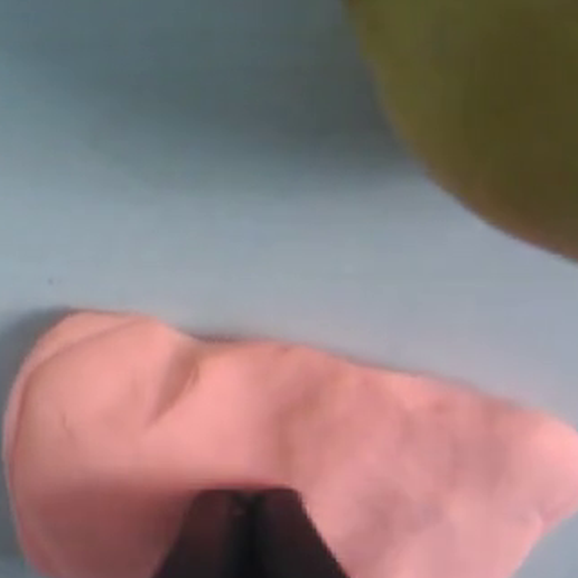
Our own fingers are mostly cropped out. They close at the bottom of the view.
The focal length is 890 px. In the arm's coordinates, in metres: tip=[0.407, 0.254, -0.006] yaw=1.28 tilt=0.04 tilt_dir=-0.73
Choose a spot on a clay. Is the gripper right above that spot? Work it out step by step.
Clay: pixel (434, 481)
Where the gripper would land: (252, 503)
Error right in the image ≈ 0.024 m
Error up in the image ≈ 0.009 m
Image right, in the arm's axes = (cos(yaw), sin(yaw)) = (cos(1.28), sin(1.28)) = (0.287, 0.958)
Image up, in the arm's axes = (-sin(yaw), cos(yaw)) = (-0.958, 0.287)
Move = error right × image right + error up × image up = 0.024 × (0.287, 0.958) + 0.009 × (-0.958, 0.287) = (-0.002, 0.026) m
Goal = tip + move = (0.407, 0.254) + (-0.002, 0.026) = (0.405, 0.280) m
Distance to move = √((-0.002)² + 0.026²) = 0.026 m
Lined up (within 0.02 m)? 0.026 ≥ 0.02, so no
